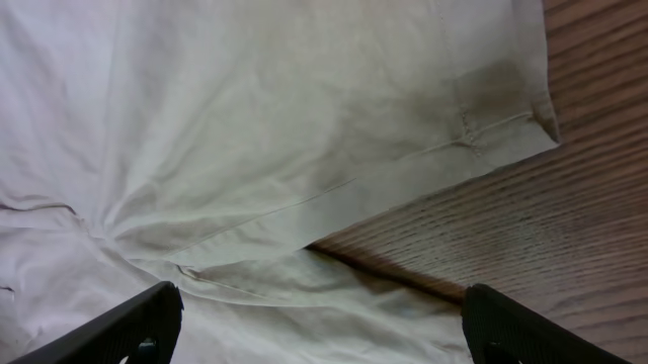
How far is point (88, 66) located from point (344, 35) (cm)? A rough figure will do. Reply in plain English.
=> About 18 centimeters.
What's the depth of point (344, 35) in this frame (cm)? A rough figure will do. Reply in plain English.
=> I'd say 16 centimeters.
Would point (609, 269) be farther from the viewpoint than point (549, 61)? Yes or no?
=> Yes
